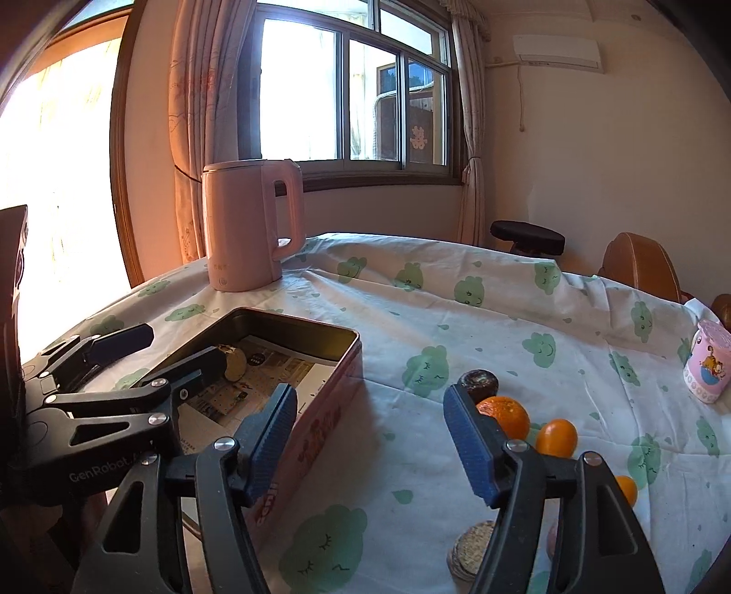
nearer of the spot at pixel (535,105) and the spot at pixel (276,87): the spot at pixel (276,87)
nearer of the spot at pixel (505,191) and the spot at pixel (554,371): the spot at pixel (554,371)
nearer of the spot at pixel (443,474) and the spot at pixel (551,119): the spot at pixel (443,474)
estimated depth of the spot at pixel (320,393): 7 inches
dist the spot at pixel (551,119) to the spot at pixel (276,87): 83 inches
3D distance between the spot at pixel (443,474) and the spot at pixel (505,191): 102 inches
